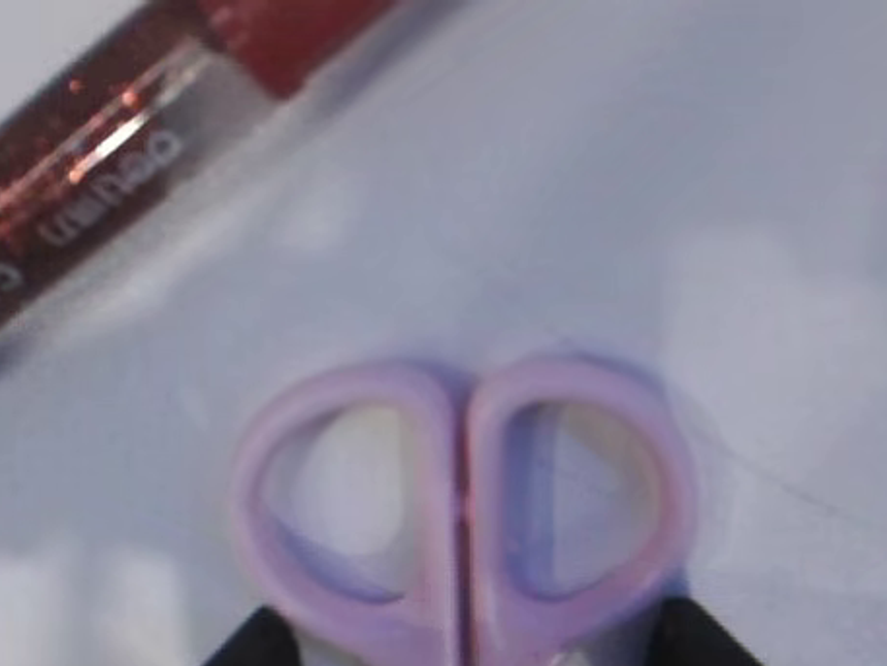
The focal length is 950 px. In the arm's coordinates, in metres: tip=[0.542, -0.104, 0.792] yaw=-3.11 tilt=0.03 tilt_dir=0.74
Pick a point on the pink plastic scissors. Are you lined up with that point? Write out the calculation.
Pink plastic scissors: pixel (466, 564)
Where the gripper would land: (470, 629)
Offset right in the picture ≈ -0.001 m
Offset up in the picture ≈ 0.012 m
Picture right, in the arm's axes = (cos(yaw), sin(yaw)) = (cos(-3.11), sin(-3.11)) = (-1.000, -0.032)
Picture up, in the arm's axes = (-sin(yaw), cos(yaw)) = (0.032, -1.000)
Move = offset right × picture right + offset up × picture up = -0.001 × (-1.000, -0.032) + 0.012 × (0.032, -1.000) = (0.001, -0.012) m
Target = tip + move = (0.542, -0.104) + (0.001, -0.012) = (0.543, -0.116) m
Length of the move = √(0.001² + (-0.012)²) = 0.012 m
Lined up (within 0.02 m)? 0.012 < 0.02, so yes
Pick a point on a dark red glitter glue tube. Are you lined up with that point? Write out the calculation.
Dark red glitter glue tube: pixel (70, 185)
Where the gripper would land: (470, 629)
Offset right in the picture ≈ -0.037 m
Offset up in the picture ≈ 0.057 m
Picture right, in the arm's axes = (cos(yaw), sin(yaw)) = (cos(-3.11), sin(-3.11)) = (-1.000, -0.032)
Picture up, in the arm's axes = (-sin(yaw), cos(yaw)) = (0.032, -1.000)
Move = offset right × picture right + offset up × picture up = -0.037 × (-1.000, -0.032) + 0.057 × (0.032, -1.000) = (0.039, -0.056) m
Target = tip + move = (0.542, -0.104) + (0.039, -0.056) = (0.581, -0.160) m
Length of the move = √(0.039² + (-0.056)²) = 0.068 m
Lined up (within 0.02 m)? 0.068 ≥ 0.02, so no
